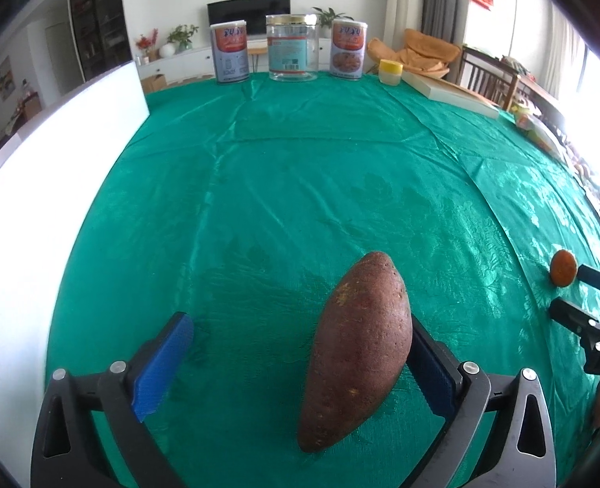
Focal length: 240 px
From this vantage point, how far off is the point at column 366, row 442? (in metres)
The point at column 366, row 442 appears at a camera distance of 0.078 metres.
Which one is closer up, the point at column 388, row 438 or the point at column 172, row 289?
Comparing the point at column 388, row 438 and the point at column 172, row 289, the smaller distance from the camera belongs to the point at column 388, row 438.
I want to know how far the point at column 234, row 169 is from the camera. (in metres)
The distance between the lens and the point at column 234, row 169 is 0.186 metres.
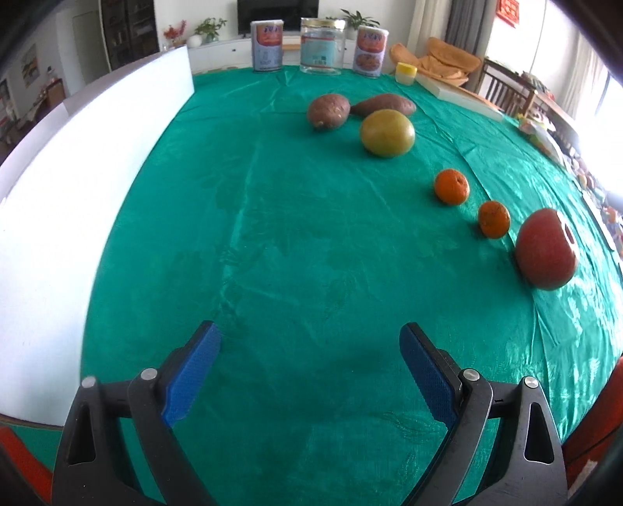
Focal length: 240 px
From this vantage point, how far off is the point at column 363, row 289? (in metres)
The point at column 363, row 289 appears at a camera distance of 0.136 metres.
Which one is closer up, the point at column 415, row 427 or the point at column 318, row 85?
Comparing the point at column 415, row 427 and the point at column 318, row 85, the smaller distance from the camera belongs to the point at column 415, row 427.
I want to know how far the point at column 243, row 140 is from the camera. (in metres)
The distance between the lens and the point at column 243, row 140 is 0.217 metres.
